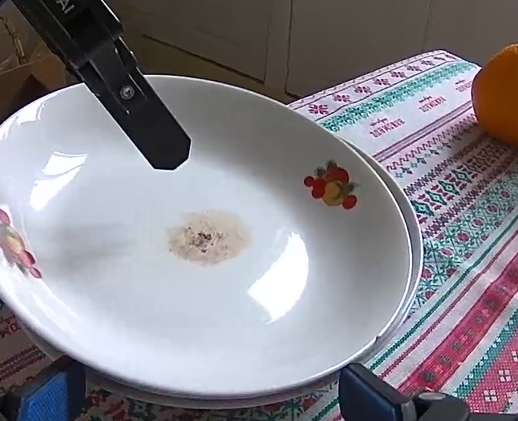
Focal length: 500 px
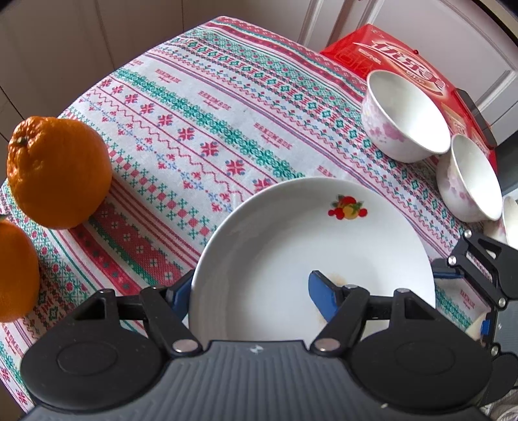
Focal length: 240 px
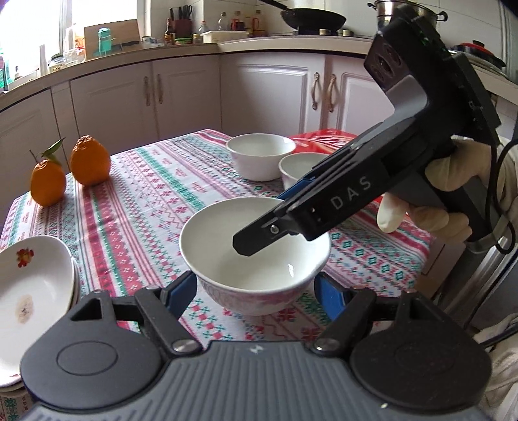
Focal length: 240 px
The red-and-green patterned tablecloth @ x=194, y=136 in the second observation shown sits 20 cm from the camera.
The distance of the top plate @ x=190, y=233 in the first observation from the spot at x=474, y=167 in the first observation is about 23 cm.
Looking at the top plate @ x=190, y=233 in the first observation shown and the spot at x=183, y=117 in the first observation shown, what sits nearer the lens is the top plate @ x=190, y=233 in the first observation shown.
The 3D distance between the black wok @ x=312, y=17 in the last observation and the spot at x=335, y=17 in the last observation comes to 11 cm.
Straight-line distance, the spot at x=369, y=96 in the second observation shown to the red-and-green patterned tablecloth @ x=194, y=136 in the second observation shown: 17 cm.
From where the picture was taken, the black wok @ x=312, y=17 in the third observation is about 75 cm away.
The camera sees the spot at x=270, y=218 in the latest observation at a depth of 13 cm.
